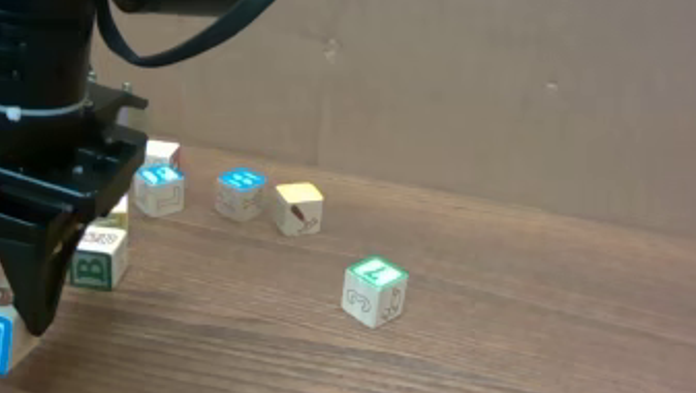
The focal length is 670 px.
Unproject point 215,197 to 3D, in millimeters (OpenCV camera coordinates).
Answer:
(-115, 1, 571)

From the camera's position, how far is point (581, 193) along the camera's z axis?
613 millimetres

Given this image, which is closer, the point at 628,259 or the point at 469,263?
the point at 469,263

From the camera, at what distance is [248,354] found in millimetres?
392

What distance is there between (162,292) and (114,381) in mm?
88

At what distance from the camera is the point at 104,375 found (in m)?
0.358

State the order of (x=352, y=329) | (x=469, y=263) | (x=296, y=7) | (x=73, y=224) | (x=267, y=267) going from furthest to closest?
(x=296, y=7) → (x=469, y=263) → (x=267, y=267) → (x=352, y=329) → (x=73, y=224)

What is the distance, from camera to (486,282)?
50.0cm

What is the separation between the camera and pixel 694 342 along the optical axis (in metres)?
0.467

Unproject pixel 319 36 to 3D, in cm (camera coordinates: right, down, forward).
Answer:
(-2.8, -14.5, 60.8)

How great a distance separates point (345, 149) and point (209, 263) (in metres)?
0.218

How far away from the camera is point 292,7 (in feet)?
1.981

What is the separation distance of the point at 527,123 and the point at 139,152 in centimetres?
39.8

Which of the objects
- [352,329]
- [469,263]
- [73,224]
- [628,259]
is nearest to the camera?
[73,224]

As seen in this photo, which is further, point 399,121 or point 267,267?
point 399,121

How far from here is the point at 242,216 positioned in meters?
0.535

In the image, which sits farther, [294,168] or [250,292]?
[294,168]

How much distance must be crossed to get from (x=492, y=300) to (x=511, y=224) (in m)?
0.128

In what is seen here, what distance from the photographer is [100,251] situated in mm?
417

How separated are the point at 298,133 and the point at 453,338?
288mm

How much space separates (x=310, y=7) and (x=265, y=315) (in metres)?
0.300

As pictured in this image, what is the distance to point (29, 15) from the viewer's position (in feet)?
0.723

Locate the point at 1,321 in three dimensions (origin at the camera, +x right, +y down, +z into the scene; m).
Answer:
(-0.154, 0.056, 0.281)
